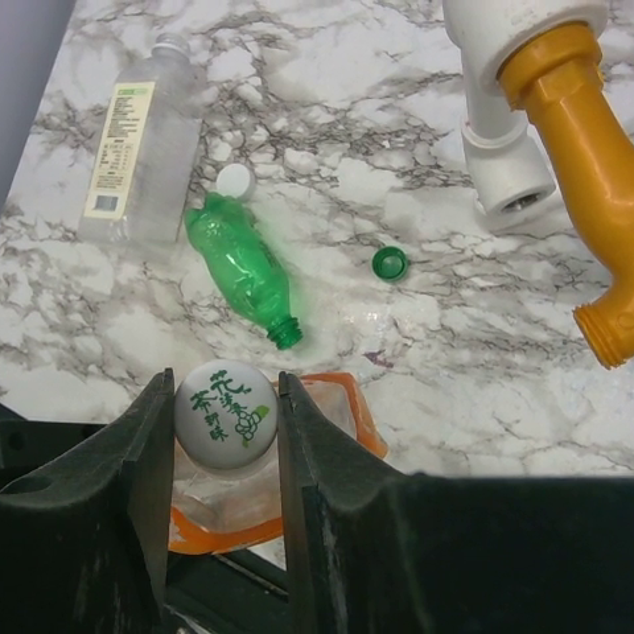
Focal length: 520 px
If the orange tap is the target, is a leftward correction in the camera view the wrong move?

Yes.

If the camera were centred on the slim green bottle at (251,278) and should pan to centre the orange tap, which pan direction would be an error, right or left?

Left.

